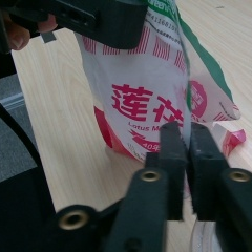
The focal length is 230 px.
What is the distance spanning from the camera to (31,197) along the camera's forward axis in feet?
1.155

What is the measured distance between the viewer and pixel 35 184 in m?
0.365

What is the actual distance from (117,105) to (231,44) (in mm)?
285

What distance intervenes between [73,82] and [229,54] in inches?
9.29

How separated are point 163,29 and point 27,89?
291 millimetres

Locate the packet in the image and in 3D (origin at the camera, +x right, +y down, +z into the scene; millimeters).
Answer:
[144, 100], at (11, -15, 132)

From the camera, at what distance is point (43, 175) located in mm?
377

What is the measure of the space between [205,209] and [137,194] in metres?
0.028

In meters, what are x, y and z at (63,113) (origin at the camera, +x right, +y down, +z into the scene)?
(-0.077, -0.015, 0.306)

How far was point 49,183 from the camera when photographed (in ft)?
0.815

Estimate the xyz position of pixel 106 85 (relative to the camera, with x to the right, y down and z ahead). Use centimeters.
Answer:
(-1.1, -2.4, 13.6)

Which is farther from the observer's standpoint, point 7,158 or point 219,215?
point 7,158

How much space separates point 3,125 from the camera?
47.93 inches

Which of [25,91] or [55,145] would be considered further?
[25,91]

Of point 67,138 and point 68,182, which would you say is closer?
point 68,182

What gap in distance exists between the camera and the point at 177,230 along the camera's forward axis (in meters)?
0.193

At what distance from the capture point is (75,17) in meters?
0.099

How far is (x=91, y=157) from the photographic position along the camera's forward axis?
0.258 m
